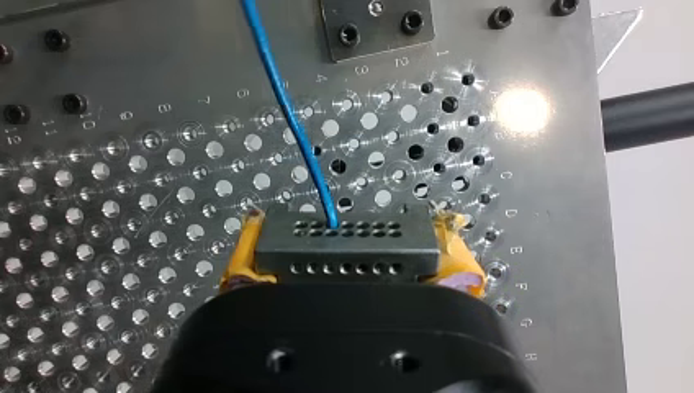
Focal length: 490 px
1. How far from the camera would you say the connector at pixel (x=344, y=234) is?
approx. 11.6 cm
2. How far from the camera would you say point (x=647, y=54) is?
approx. 27.3 cm
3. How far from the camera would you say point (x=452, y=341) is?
approx. 7.5 cm
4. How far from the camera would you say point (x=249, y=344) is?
approx. 7.4 cm
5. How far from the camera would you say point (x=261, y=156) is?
approx. 25.1 cm
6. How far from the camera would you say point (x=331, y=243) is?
approx. 11.3 cm
